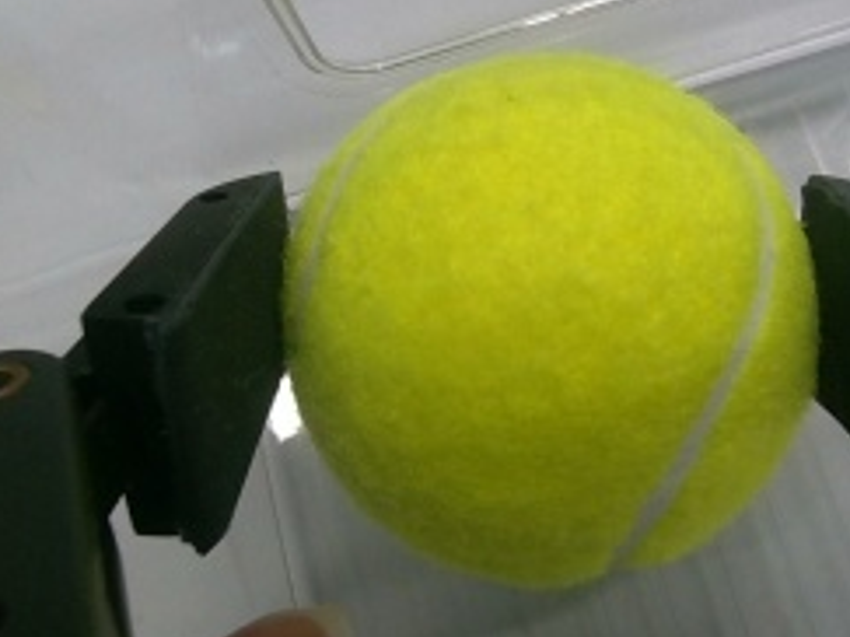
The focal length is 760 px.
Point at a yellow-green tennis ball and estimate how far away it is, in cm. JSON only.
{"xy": [550, 302], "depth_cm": 8.3}
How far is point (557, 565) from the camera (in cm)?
9.3
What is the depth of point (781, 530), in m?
0.127
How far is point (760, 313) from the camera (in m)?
0.090
